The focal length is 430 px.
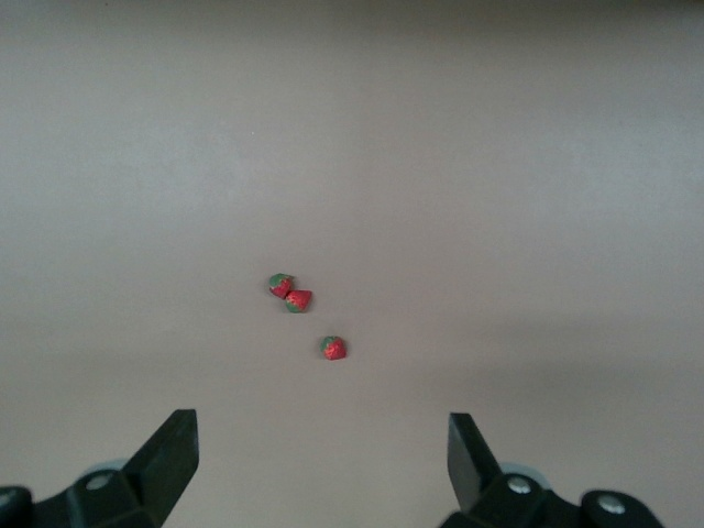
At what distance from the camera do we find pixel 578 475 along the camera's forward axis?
627 millimetres

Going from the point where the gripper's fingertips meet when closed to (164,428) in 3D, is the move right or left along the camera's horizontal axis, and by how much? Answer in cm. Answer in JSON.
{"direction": "left", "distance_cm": 4.9}

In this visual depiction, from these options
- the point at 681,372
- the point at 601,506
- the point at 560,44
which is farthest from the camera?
the point at 681,372

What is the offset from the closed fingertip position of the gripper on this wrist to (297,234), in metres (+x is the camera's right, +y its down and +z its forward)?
(-0.070, -0.103, 0.438)

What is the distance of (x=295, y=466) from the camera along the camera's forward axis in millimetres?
637

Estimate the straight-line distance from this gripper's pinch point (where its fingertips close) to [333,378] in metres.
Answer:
0.472

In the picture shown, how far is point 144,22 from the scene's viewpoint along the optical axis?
573 mm

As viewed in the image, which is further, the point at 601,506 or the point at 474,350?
the point at 474,350

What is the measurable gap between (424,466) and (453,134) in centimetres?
48.3

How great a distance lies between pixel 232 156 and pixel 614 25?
21.29 inches

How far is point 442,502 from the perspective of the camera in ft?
2.090

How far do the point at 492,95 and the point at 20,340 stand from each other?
0.766 m

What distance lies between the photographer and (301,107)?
1.904ft

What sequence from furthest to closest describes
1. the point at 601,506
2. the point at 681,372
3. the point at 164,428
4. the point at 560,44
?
the point at 681,372, the point at 560,44, the point at 164,428, the point at 601,506

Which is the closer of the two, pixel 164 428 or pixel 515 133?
pixel 164 428

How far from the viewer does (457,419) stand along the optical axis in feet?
0.461

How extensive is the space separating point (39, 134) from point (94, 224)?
0.145 m

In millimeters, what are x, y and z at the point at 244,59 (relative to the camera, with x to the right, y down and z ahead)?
(-150, -280, 575)

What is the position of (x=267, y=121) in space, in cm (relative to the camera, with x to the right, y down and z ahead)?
(-11.9, -19.8, 58.4)

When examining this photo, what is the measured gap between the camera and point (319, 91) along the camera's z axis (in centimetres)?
57.7

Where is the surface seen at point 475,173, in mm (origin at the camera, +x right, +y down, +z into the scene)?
(166, -127, 584)

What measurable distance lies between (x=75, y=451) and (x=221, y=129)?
53.3 centimetres

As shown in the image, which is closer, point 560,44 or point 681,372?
point 560,44

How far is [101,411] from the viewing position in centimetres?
63.5

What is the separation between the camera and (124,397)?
0.632 m

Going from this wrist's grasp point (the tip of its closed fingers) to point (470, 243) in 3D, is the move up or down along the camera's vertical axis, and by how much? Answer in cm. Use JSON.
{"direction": "up", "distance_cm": 9.1}

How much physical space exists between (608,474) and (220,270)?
64.6 cm
